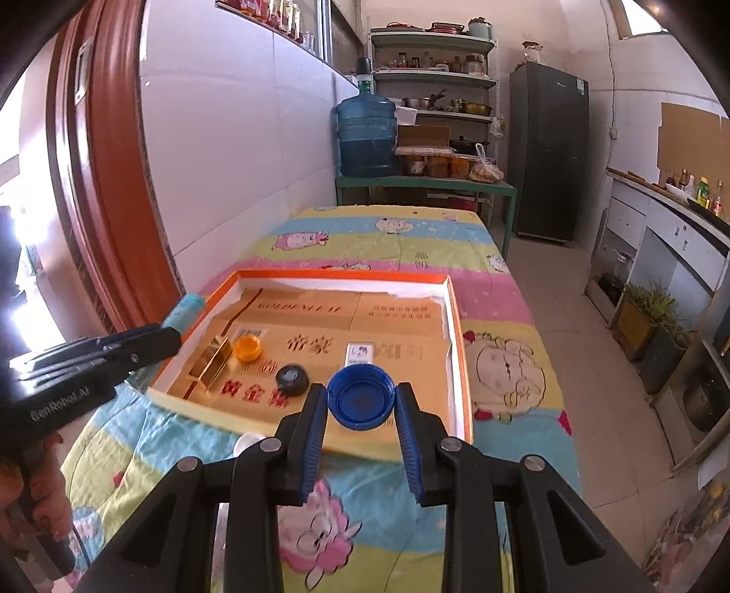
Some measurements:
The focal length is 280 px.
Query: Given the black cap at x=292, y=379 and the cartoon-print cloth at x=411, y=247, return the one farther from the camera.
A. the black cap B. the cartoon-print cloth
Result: B
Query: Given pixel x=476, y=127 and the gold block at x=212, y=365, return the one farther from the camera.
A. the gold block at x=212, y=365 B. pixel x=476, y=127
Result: B
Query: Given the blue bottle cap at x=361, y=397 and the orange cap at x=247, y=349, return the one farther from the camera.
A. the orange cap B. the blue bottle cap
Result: A
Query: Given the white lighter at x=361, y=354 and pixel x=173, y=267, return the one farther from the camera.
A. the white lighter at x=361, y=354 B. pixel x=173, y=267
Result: B
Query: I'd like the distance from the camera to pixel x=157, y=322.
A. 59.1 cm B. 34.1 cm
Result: B
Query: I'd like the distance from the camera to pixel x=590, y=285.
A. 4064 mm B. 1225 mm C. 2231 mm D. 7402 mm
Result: B
